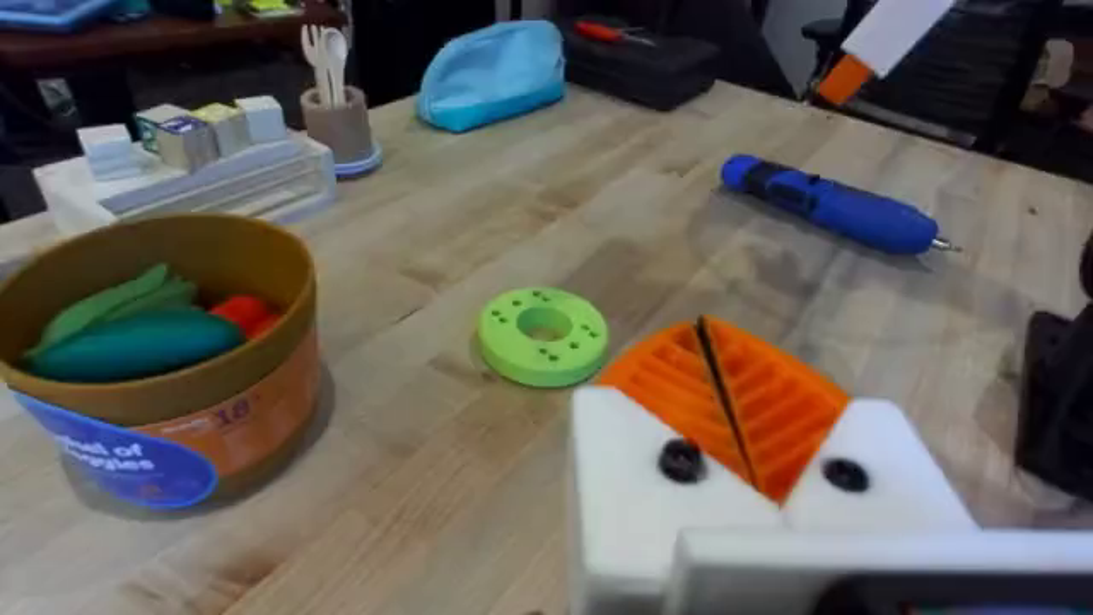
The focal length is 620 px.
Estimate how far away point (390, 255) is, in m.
0.504
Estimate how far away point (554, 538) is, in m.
0.316
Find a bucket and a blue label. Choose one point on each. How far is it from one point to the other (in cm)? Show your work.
Bucket: at (210, 419), depth: about 27.0 cm
Blue label: at (142, 468), depth: about 27.4 cm
Gap in the image plane: about 4.0 cm
Depth gap = 27.4 - 27.0 = 0.4 cm
Total distance = sqrt(gap in the image plane^2 + depth gap^2) = sqrt(4.0^2 + 0.4^2) = 4.0 cm
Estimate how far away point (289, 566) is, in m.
0.292
